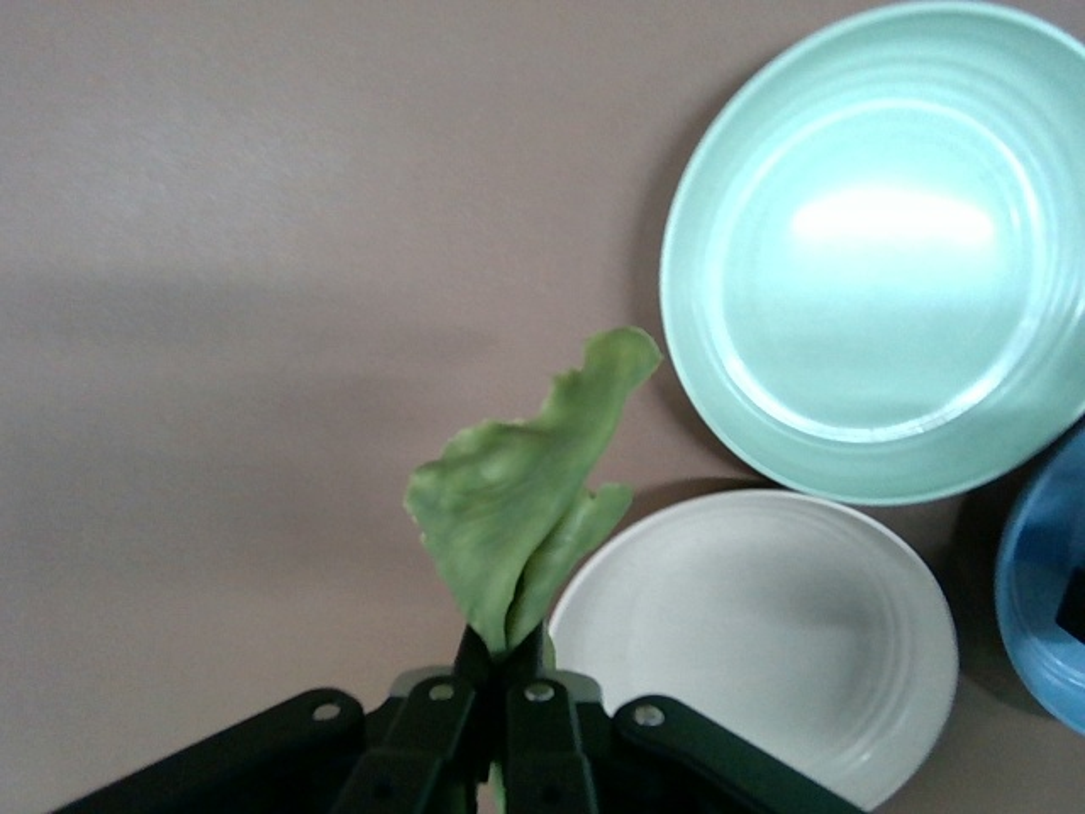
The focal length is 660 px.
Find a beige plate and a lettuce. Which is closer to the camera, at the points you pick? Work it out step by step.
Beige plate: pixel (763, 630), depth ≈ 32.8 cm
Lettuce: pixel (517, 492), depth ≈ 13.4 cm
Depths: 13.4 < 32.8
Answer: lettuce
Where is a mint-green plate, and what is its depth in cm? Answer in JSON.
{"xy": [882, 255], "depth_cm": 28.1}
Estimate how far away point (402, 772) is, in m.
0.089
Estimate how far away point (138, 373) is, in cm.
31.0
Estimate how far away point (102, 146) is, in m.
0.285
